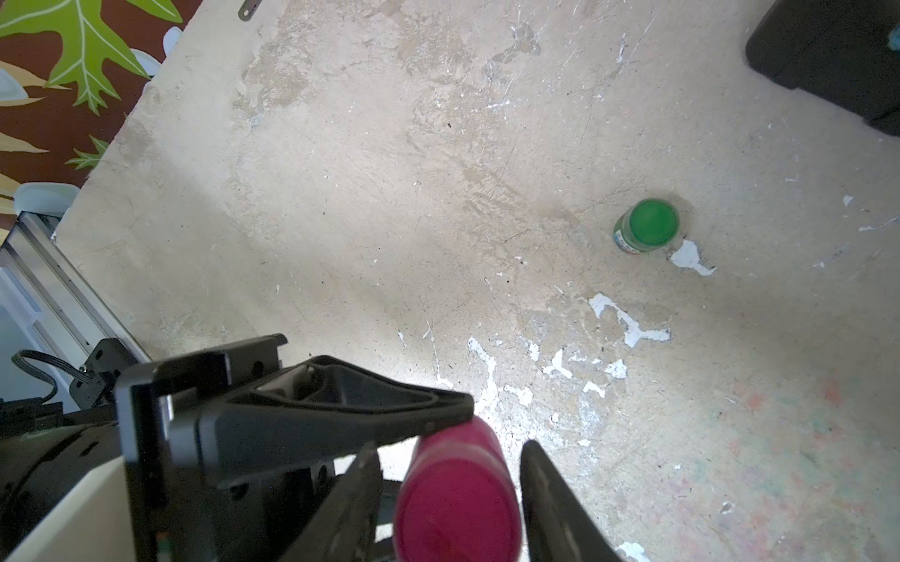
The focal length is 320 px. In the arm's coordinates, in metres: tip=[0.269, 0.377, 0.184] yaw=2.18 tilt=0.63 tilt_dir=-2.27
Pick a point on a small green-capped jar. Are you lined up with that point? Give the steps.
Small green-capped jar: pixel (647, 225)
Spot straight below the gripper: (450, 460)
Offset right in the image ≈ 0.115 m
Offset up in the image ≈ 0.103 m
Image right, in the arm's axes = (cos(yaw), sin(yaw)) = (cos(2.18), sin(2.18)) = (-0.572, 0.820)
Image up, in the arm's axes = (-sin(yaw), cos(yaw)) = (-0.820, -0.572)
Move = offset right × image right + offset up × image up = 0.115 × (-0.572, 0.820) + 0.103 × (-0.820, -0.572) = (-0.150, 0.035) m
Target = tip + move = (0.269, 0.377) + (-0.150, 0.035) = (0.119, 0.412) m
Length of the move = √((-0.150)² + 0.035²) = 0.154 m
Lined up (within 0.02 m)? 0.154 ≥ 0.02, so no
